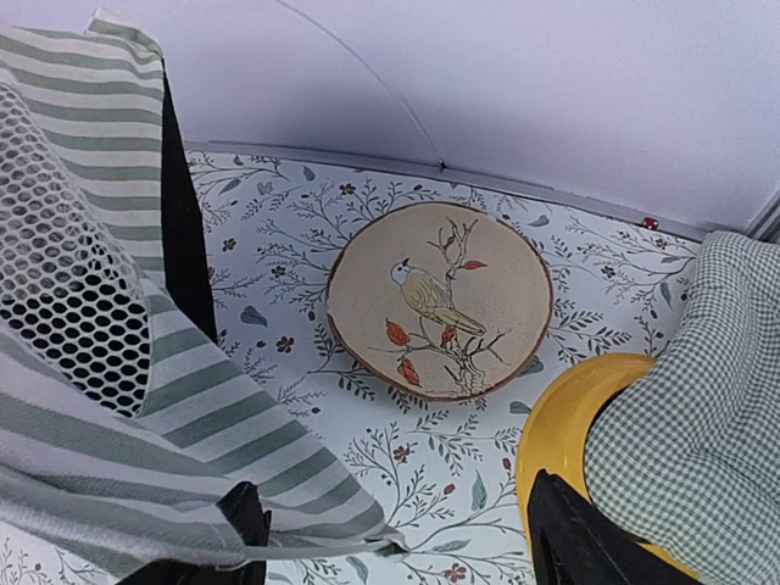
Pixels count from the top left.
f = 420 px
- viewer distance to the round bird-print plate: 38 centimeters.
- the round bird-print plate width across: 19 centimeters.
